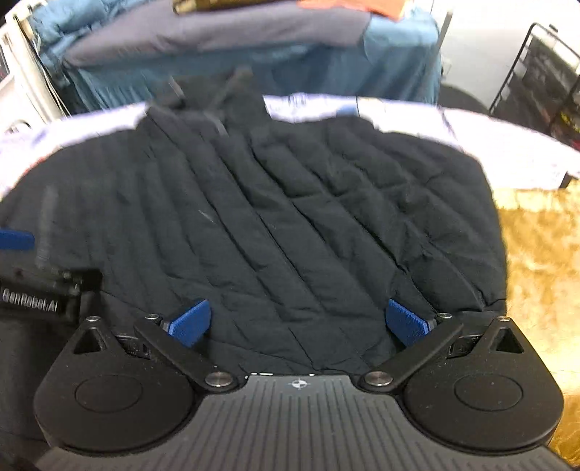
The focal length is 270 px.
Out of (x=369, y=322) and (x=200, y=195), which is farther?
(x=200, y=195)

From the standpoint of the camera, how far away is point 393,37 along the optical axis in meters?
0.450

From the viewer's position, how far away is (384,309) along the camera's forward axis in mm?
152

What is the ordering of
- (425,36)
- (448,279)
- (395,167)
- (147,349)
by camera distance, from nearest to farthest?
(147,349) < (448,279) < (395,167) < (425,36)

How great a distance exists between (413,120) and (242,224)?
0.277 metres

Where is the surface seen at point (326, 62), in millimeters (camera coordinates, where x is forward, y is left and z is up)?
(519, -66, 393)

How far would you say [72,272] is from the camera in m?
0.135

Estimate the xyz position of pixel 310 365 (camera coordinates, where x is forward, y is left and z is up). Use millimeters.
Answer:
(144, -8, -74)

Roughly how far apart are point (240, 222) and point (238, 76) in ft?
0.670

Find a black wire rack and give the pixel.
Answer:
(544, 73)

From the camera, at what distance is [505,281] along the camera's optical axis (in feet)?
0.389

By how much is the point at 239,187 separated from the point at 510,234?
22.1 cm

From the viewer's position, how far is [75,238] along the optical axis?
0.196m

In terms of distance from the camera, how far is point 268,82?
62.0cm

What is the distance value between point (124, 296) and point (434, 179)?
237mm

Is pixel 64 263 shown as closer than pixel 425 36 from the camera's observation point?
Yes

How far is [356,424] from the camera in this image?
0.042m

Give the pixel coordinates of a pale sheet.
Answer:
(508,152)

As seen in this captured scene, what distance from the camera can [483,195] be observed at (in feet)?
0.465

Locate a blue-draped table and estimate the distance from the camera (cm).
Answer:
(254, 54), 55.3 cm
